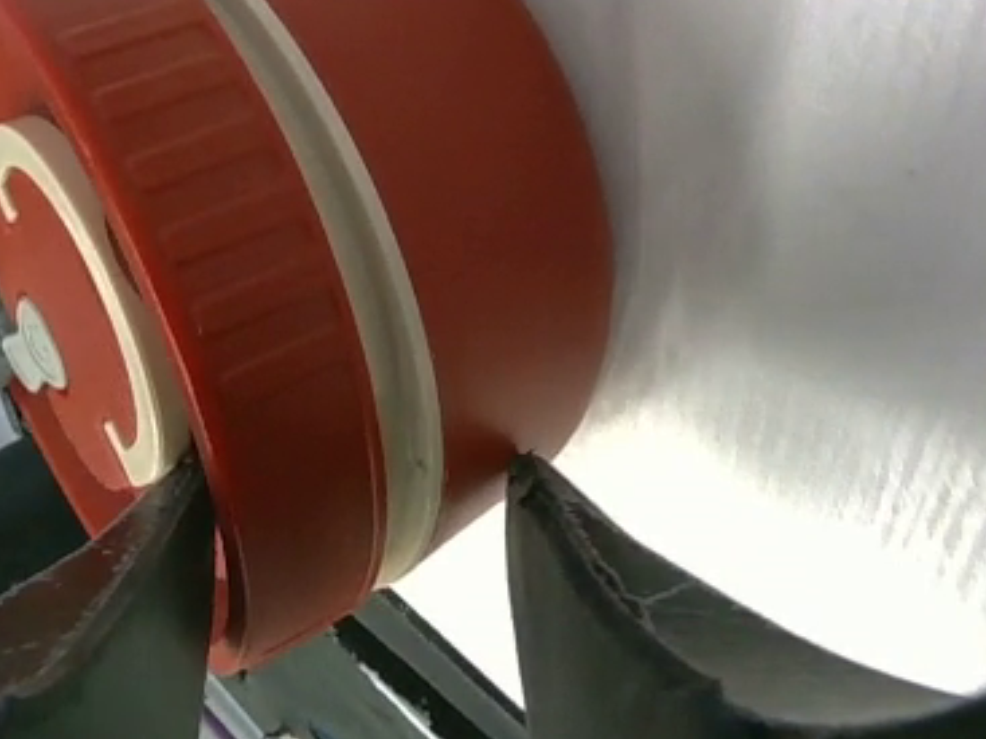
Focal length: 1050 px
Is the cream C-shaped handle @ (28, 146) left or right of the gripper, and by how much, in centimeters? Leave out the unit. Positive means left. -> 4.3
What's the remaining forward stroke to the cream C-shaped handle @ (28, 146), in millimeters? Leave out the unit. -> 24
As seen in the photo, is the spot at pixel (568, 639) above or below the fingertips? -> below
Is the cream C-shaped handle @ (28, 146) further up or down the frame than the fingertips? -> up
